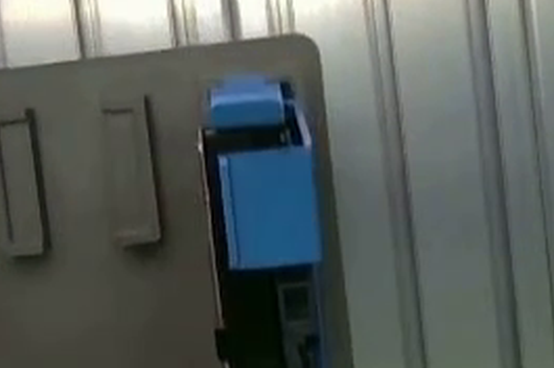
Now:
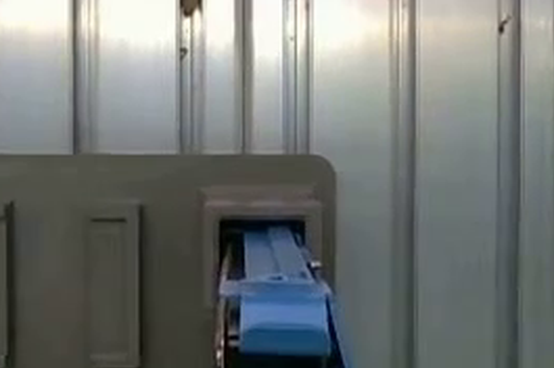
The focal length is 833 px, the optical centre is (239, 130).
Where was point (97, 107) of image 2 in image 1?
[98, 16]
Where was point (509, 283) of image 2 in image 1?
[490, 132]
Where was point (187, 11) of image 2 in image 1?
out of view
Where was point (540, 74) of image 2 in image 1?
out of view
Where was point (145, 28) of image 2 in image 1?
out of view
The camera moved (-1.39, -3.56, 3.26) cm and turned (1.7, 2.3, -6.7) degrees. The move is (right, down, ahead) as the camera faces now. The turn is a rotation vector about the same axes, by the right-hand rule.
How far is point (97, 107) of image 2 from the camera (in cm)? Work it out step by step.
Match in image 1: (98, 16)
Lens distortion: small
With the camera's turn undone = (98, 16) rotated by (-1.7, -2.3, 6.7) degrees = (77, 23)
Disparity in y = 23 - 107 = -84 px
Pixels from centre = 23 - 130 = -107 px
Depth = (focal length × move down - pixels from centre × move ahead) / disparity = (833 × (-3.56) - (-107) × 3.26) / (-84) = (-2965.48 - (-348.82)) / (-84) = -2616.66 / (-84) = 31.2 cm
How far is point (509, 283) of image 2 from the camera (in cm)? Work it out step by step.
Match in image 1: (490, 132)
Lens distortion: small
With the camera's turn undone = (490, 132) rotated by (-1.7, -2.3, 6.7) degrees = (451, 184)
Disparity in y = 184 - 283 = -99 px
Pixels from centre = 184 - 130 = 54 px
Depth = (focal length × move down - pixels from centre × move ahead) / disparity = (833 × (-3.56) - 54 × 3.26) / (-99) = (-2965.48 - 176.04) / (-99) = -3141.52 / (-99) = 31.7 cm
